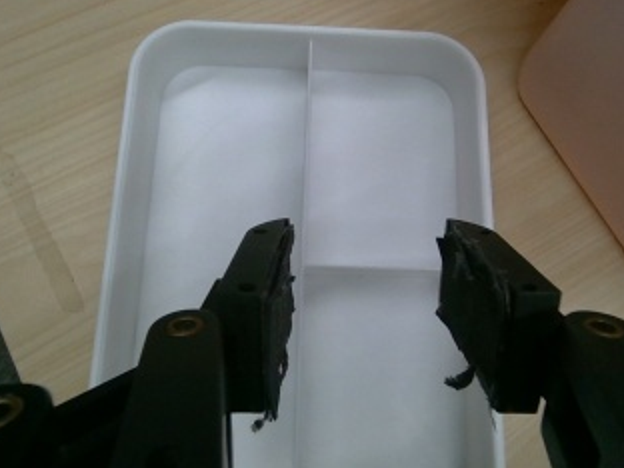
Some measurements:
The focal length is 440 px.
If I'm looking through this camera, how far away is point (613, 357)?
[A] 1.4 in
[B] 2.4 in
B
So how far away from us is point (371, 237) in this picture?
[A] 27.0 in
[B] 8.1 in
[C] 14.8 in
B
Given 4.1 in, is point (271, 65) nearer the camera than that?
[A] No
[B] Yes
A
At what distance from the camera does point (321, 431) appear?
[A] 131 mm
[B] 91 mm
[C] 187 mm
C
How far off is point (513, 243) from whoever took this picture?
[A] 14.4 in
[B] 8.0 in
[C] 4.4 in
B
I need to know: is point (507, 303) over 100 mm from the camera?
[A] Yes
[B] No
B
